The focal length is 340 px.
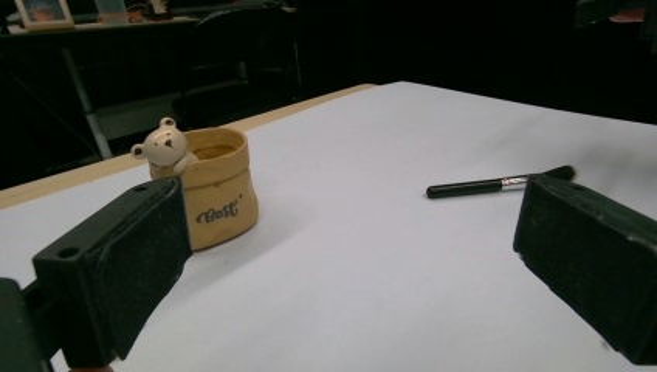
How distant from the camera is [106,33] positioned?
3.106ft

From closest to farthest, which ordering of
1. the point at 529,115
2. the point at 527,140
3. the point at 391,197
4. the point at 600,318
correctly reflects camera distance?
the point at 600,318 < the point at 391,197 < the point at 527,140 < the point at 529,115

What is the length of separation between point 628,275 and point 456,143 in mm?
398

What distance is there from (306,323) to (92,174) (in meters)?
0.377

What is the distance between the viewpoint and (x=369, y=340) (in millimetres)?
200

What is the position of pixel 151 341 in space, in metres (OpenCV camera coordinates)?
(-0.108, 0.095, 0.203)

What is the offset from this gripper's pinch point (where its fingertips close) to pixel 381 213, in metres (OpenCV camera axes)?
(0.040, 0.023, 0.200)

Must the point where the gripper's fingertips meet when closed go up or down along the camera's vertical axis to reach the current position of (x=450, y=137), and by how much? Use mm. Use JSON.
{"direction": "up", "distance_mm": 69}

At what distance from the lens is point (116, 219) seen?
6.9 cm

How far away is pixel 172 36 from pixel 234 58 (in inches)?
8.66

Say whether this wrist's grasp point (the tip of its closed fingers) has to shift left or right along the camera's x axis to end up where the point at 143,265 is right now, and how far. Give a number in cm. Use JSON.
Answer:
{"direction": "left", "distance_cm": 5.0}

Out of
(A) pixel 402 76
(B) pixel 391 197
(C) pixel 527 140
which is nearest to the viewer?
(B) pixel 391 197

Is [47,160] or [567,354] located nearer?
[567,354]

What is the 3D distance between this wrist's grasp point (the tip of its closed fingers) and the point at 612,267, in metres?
0.067

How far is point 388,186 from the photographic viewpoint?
35.1 cm

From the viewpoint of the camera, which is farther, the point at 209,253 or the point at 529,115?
the point at 529,115

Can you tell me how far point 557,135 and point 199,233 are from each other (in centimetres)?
46.6

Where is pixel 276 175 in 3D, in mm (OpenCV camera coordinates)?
(-58, -12, 377)

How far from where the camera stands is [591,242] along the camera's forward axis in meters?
0.072

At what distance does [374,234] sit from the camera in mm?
285

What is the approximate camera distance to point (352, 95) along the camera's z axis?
2.105 ft

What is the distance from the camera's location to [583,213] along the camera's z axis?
2.91 inches

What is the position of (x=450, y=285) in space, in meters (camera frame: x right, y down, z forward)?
(0.085, 0.070, 0.235)

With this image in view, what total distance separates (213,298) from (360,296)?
101 millimetres

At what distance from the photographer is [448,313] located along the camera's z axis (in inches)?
8.48

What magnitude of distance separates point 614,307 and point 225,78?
1.937 meters

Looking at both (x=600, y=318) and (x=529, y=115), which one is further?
(x=529, y=115)
